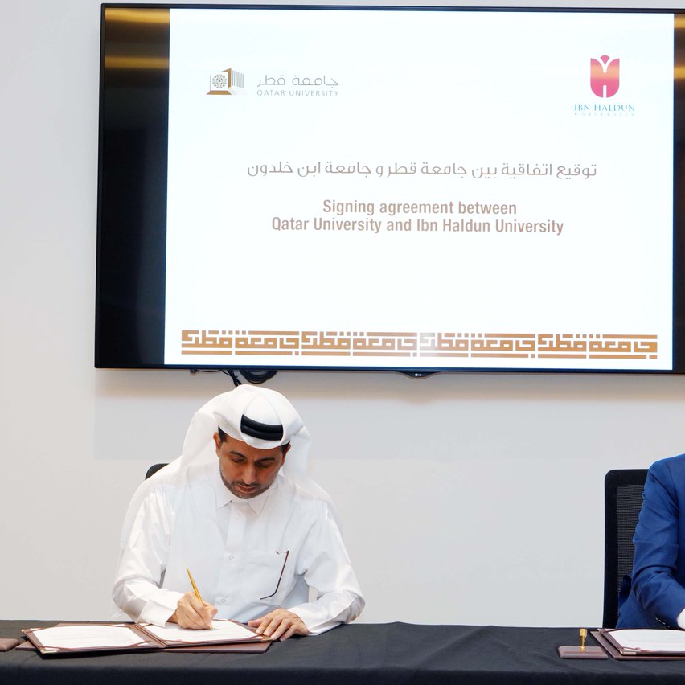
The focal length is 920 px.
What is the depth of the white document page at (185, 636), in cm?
218.6
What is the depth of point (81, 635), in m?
2.102
